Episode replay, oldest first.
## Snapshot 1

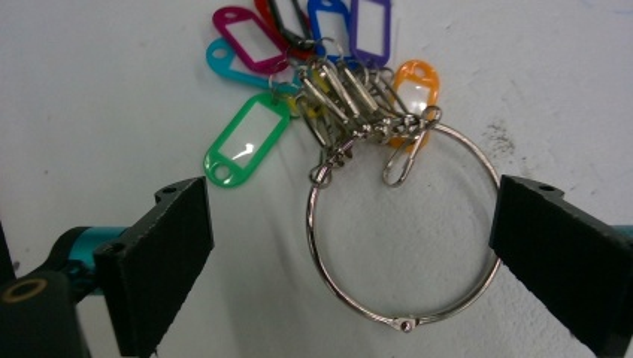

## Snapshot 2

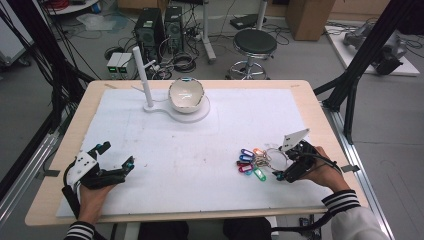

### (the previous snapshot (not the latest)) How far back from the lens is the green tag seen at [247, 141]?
5.7 inches

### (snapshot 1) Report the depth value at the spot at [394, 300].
5.4 inches

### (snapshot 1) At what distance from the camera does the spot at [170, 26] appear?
6.1 inches

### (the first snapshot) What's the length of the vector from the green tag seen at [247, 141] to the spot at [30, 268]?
3.9 inches

